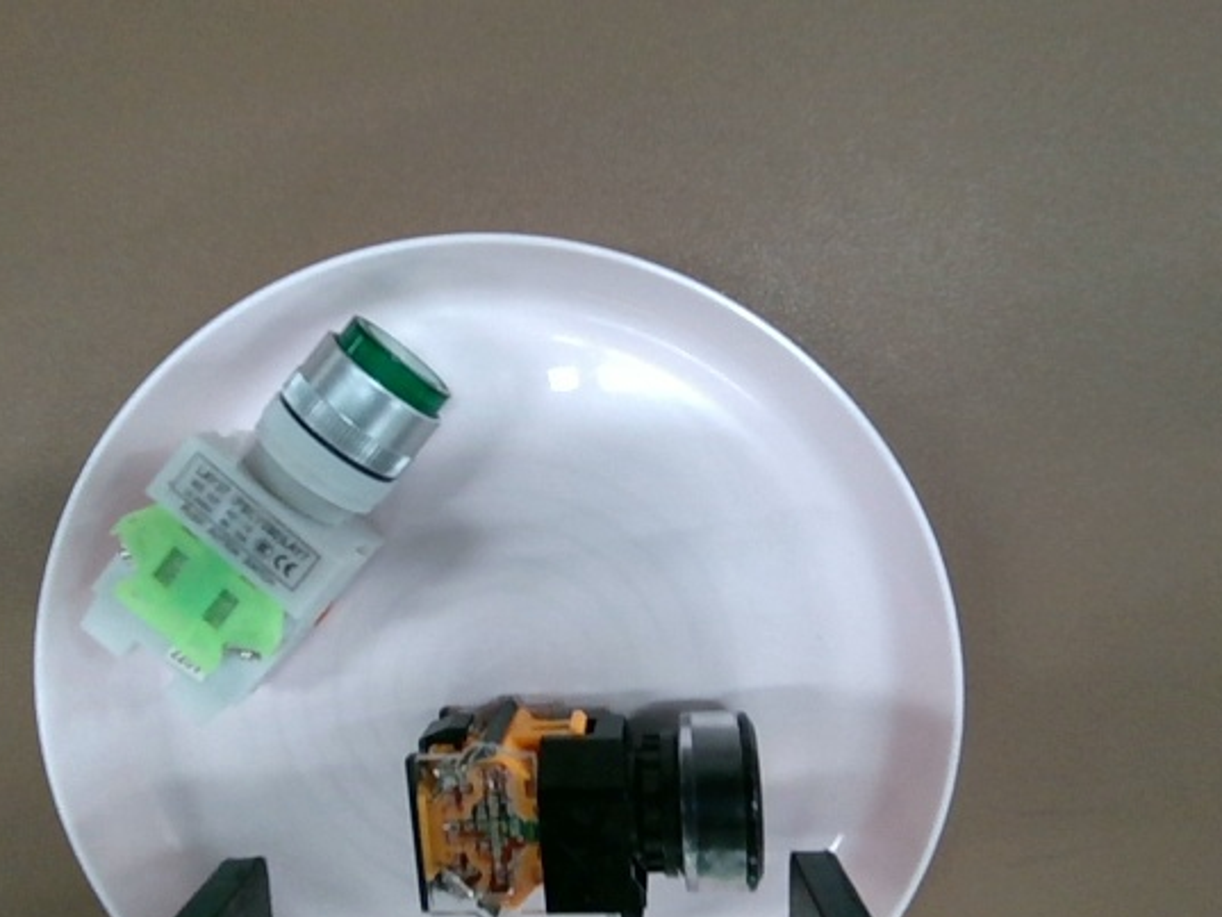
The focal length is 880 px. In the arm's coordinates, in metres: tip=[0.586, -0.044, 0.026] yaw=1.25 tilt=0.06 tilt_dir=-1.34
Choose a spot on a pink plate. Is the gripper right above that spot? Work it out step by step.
Pink plate: at (765, 524)
Going straight down, the gripper lands at: (531, 861)
Offset right in the picture: about 0.048 m
Offset up in the picture: about 0.060 m
Picture right, in the arm's axes = (cos(yaw), sin(yaw)) = (cos(1.25), sin(1.25)) = (0.315, 0.949)
Picture up, in the arm's axes = (-sin(yaw), cos(yaw)) = (-0.949, 0.315)
Move = offset right * picture right + offset up * picture up = 0.048 * (0.315, 0.949) + 0.060 * (-0.949, 0.315) = (-0.042, 0.064) m
Goal = tip + move = (0.586, -0.044) + (-0.042, 0.064) = (0.544, 0.020) m
Distance to move = sqrt((-0.042)^2 + 0.064^2) = 0.077 m
Lined up (within 0.02 m)? 0.077 >= 0.02, so no
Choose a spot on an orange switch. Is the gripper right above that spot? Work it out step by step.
Orange switch: at (583, 811)
Going straight down, the gripper lands at: (531, 861)
Offset right in the picture: about 0.010 m
Offset up in the picture: about 0.010 m
Picture right, in the arm's axes = (cos(yaw), sin(yaw)) = (cos(1.25), sin(1.25)) = (0.315, 0.949)
Picture up, in the arm's axes = (-sin(yaw), cos(yaw)) = (-0.949, 0.315)
Move = offset right * picture right + offset up * picture up = 0.010 * (0.315, 0.949) + 0.010 * (-0.949, 0.315) = (-0.006, 0.013) m
Goal = tip + move = (0.586, -0.044) + (-0.006, 0.013) = (0.580, -0.031) m
Distance to move = sqrt((-0.006)^2 + 0.013^2) = 0.014 m
Lined up (within 0.02 m)? 0.014 < 0.02, so yes
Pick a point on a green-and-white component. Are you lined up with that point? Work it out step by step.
Green-and-white component: at (276, 524)
Going straight down, the gripper lands at: (531, 861)
Offset right in the picture: about -0.044 m
Offset up in the picture: about 0.065 m
Picture right, in the arm's axes = (cos(yaw), sin(yaw)) = (cos(1.25), sin(1.25)) = (0.315, 0.949)
Picture up, in the arm's axes = (-sin(yaw), cos(yaw)) = (-0.949, 0.315)
Move = offset right * picture right + offset up * picture up = -0.044 * (0.315, 0.949) + 0.065 * (-0.949, 0.315) = (-0.076, -0.021) m
Goal = tip + move = (0.586, -0.044) + (-0.076, -0.021) = (0.510, -0.065) m
Distance to move = sqrt((-0.076)^2 + (-0.021)^2) = 0.079 m
Lined up (within 0.02 m)? 0.079 >= 0.02, so no
